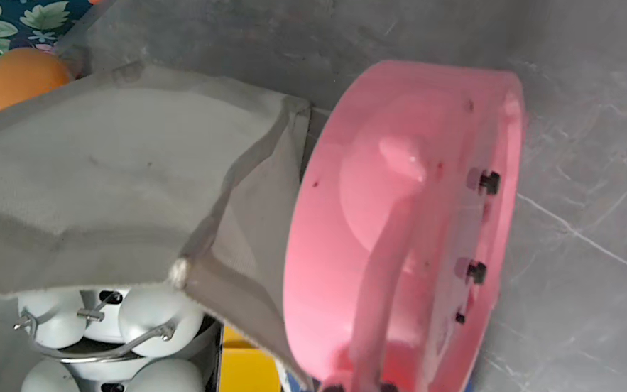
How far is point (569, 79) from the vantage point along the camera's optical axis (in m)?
0.246

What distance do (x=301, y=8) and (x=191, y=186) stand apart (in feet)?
0.680

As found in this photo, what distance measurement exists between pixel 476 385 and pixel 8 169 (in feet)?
0.909

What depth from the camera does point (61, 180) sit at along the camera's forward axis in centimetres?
21.0

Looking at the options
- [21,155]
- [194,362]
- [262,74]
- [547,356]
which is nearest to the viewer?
[21,155]

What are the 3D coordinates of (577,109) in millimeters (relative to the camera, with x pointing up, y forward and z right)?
(44, 245, 144)

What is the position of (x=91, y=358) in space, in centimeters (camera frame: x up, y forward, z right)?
(-8.8, 30.8, -13.1)

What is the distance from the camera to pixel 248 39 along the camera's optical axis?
41.4cm

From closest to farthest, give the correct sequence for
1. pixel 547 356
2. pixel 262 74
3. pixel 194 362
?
1. pixel 547 356
2. pixel 194 362
3. pixel 262 74

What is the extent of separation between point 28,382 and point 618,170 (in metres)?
0.358

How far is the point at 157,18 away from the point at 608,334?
0.477 meters

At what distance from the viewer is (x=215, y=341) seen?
0.327m

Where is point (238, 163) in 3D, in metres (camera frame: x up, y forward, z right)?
(0.017, 0.246, -0.037)

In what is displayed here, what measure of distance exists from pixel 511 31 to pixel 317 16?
15.5cm

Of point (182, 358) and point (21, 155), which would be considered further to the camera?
point (182, 358)

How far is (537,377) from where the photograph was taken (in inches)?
11.01

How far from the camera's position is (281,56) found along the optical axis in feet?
1.280

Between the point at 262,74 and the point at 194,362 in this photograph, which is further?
the point at 262,74

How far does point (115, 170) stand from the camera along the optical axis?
0.732 feet

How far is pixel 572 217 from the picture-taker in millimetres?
255

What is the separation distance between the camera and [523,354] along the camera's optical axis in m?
0.284

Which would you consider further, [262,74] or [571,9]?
[262,74]

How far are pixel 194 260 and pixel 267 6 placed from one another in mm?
276
